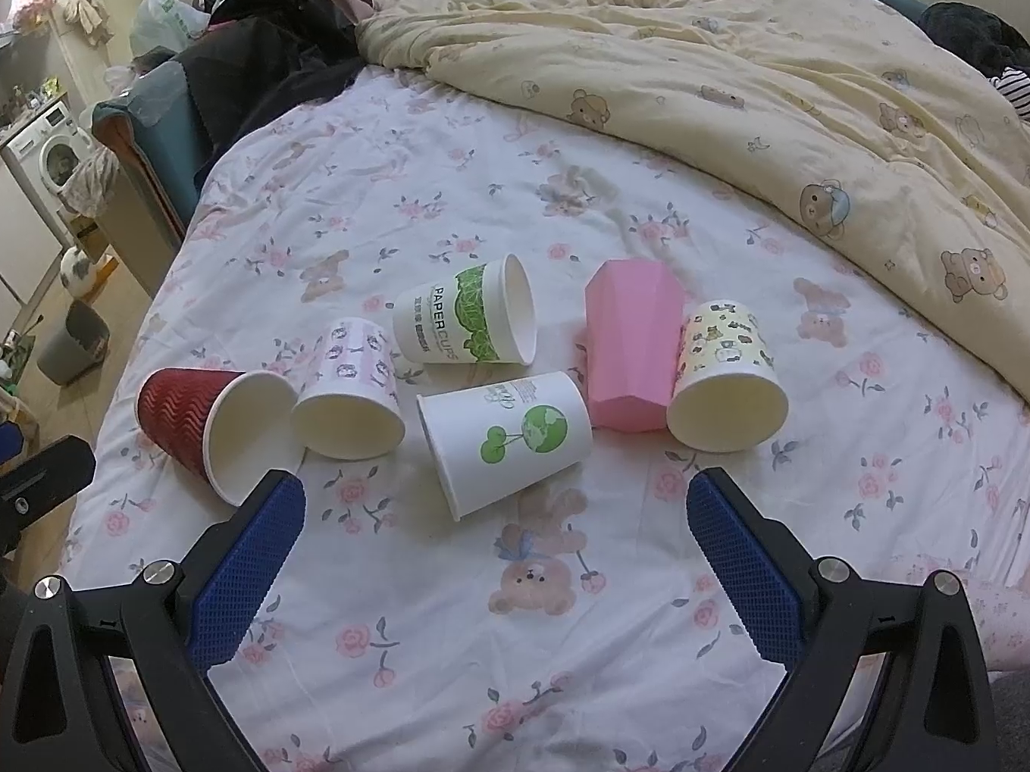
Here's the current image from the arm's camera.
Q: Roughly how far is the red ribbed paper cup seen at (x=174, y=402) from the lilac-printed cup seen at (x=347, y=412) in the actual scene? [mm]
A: About 119 mm
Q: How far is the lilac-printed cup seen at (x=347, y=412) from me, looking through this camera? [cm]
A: About 25.7 cm
